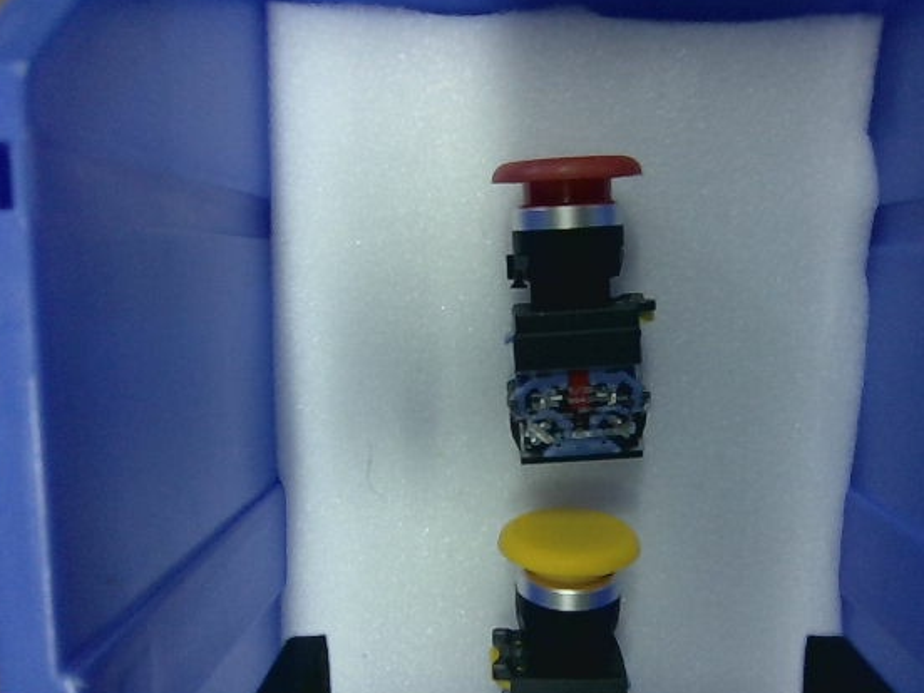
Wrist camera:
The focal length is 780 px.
In this shot, the vertical image direction of the red-capped button with respect to the yellow cap seen at (569, 546) is up.
Measured along the camera's axes, the move that sends the yellow cap seen at (569, 546) to where the blue bin seen at (134, 504) is comes to 0.088m to the left, 0.021m up and 0.057m back.
Since the red-capped button won't move, the blue bin seen at (134, 504) must go to the right in the image to meet it.
